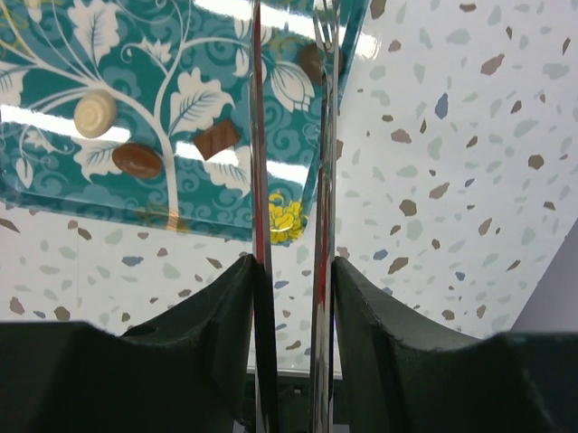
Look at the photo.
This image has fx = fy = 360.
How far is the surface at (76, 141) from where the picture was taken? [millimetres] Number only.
290

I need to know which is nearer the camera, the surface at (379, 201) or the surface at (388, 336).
surface at (388, 336)

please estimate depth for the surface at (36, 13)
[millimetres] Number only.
252

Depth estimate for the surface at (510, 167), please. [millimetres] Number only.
350

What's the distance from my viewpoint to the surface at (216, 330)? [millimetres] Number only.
76

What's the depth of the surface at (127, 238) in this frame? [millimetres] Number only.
334

